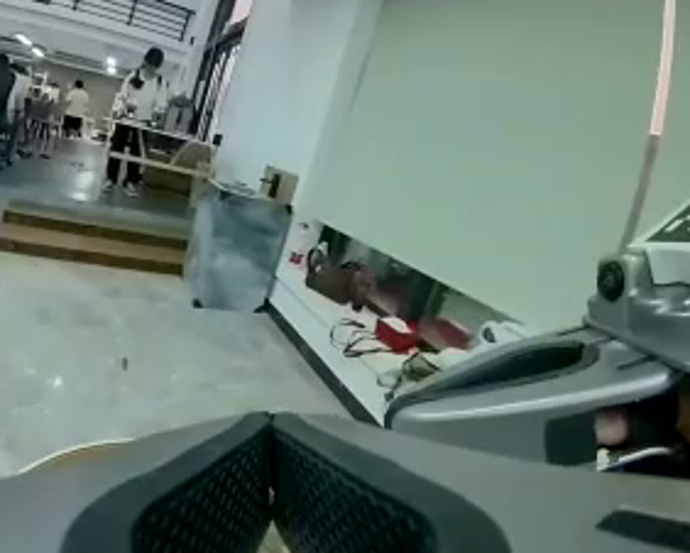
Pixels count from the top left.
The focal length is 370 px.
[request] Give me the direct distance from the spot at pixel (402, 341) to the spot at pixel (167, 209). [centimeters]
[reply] approximately 265 cm
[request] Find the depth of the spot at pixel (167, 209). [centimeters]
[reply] approximately 325 cm
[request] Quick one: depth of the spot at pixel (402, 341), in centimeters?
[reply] approximately 175 cm
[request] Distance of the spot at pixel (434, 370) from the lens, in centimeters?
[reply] approximately 144 cm
